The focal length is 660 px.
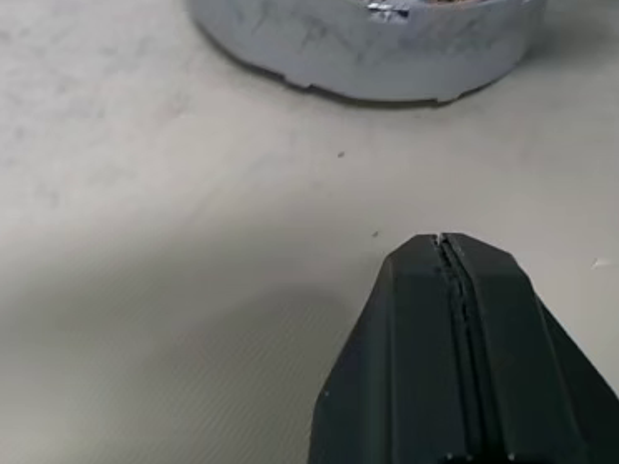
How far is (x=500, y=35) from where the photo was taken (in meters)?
0.145

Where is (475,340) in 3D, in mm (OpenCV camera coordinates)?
(17, 11, 67)

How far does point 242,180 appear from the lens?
0.433ft

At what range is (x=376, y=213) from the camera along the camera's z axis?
12.8 cm

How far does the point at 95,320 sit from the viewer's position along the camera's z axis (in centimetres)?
11.1

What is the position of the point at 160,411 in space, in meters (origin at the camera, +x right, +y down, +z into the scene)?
(-0.022, 0.027, 0.102)

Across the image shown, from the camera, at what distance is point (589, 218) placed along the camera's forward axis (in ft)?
0.430

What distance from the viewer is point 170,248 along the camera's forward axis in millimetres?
121

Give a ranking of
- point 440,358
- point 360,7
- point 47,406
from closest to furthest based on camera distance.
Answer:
point 440,358, point 47,406, point 360,7

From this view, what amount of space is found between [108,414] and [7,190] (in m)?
0.051

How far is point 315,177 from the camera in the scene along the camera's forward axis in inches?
5.26

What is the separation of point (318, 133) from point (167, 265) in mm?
45

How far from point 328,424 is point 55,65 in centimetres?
11.5

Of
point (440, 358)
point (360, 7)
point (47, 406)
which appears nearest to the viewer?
point (440, 358)

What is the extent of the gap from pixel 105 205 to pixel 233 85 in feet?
0.138

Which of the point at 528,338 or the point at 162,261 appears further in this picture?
the point at 162,261

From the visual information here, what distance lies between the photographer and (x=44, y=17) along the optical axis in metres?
0.160

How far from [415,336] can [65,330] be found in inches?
2.58

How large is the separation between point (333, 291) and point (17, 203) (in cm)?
6.0

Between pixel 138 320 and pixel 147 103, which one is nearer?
pixel 138 320

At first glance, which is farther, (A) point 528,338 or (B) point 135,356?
(B) point 135,356

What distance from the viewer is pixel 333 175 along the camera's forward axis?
13.4cm

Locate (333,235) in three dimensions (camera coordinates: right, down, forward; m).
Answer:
(0.005, 0.001, 0.125)
